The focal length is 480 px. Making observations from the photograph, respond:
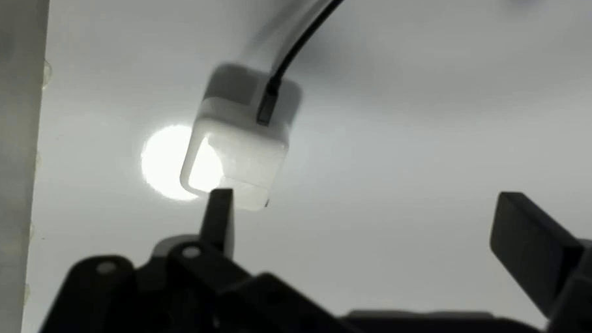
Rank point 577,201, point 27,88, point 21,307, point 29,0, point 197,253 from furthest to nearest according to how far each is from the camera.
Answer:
point 21,307 → point 577,201 → point 27,88 → point 29,0 → point 197,253

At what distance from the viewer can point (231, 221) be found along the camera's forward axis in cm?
13.7

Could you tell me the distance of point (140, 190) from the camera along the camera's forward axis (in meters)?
0.263

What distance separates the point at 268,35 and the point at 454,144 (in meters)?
0.111

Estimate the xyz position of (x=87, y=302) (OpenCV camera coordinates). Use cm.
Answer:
(-4.2, 2.7, 9.5)

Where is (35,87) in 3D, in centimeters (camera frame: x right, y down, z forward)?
(-13.1, -4.0, 23.6)

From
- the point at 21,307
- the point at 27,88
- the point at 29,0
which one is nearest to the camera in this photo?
the point at 29,0

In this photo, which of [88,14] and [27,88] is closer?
[88,14]

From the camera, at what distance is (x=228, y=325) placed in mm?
94

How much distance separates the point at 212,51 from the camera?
0.225 meters

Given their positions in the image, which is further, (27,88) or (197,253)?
(27,88)

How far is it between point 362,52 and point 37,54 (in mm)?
157

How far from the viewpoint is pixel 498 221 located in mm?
162

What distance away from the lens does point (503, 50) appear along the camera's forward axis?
226 millimetres

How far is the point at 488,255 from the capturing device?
0.936 ft

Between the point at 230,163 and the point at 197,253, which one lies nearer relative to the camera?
the point at 197,253

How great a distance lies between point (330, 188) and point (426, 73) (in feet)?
0.257

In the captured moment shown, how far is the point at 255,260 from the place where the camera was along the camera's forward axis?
28.7 centimetres

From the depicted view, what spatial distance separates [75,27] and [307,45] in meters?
0.108

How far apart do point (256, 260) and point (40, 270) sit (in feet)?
0.441

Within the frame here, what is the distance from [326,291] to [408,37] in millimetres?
161

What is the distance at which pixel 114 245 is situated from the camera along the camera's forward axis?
28.2cm

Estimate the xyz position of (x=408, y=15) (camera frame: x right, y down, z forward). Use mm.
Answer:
(51, -69, 218)
